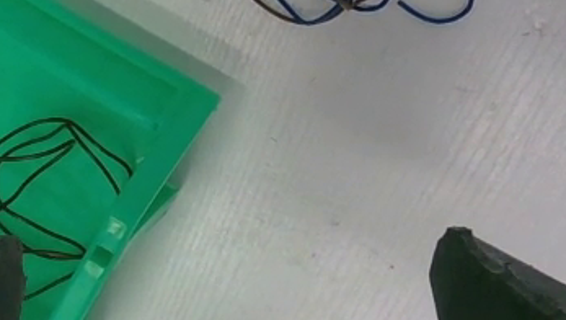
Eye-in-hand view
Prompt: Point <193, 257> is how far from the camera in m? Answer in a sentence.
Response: I'd say 0.320 m.

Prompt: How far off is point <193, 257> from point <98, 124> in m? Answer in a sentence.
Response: They're about 0.073 m apart.

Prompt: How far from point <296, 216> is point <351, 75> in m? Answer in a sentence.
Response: I'd say 0.065 m.

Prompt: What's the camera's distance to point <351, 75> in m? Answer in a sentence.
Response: It's roughly 0.291 m from the lens.

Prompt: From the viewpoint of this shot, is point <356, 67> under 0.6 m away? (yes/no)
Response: yes

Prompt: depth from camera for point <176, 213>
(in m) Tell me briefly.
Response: 0.316 m from the camera.

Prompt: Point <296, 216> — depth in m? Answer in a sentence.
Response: Point <296, 216> sits about 0.309 m away.

